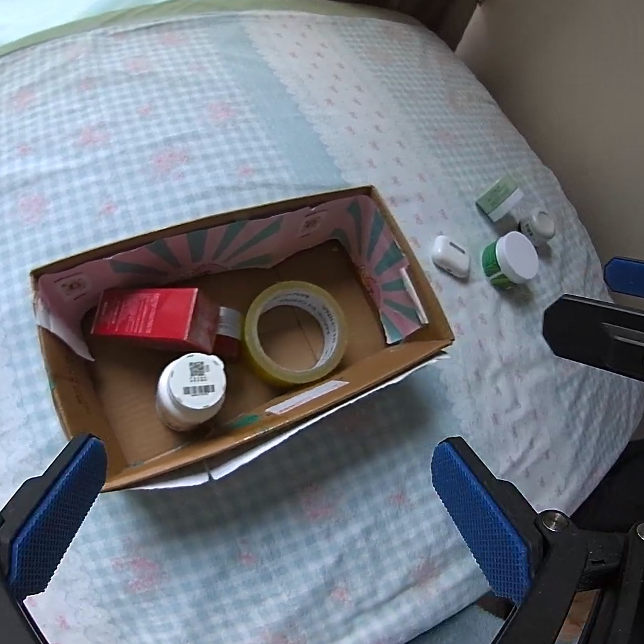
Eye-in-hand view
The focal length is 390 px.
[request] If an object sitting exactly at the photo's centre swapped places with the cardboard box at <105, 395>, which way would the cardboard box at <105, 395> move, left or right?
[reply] Right.
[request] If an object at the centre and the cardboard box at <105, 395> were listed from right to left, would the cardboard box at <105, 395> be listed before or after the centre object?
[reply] After.
